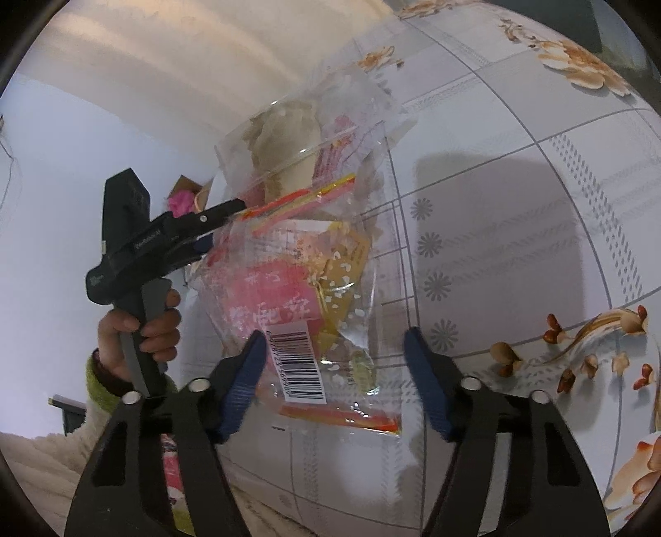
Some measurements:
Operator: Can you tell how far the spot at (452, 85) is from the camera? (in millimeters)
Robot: 162 millimeters
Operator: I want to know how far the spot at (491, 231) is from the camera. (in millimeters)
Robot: 120 millimeters
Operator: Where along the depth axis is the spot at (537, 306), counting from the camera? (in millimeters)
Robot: 93 millimeters
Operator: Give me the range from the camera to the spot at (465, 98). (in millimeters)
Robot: 150 millimeters
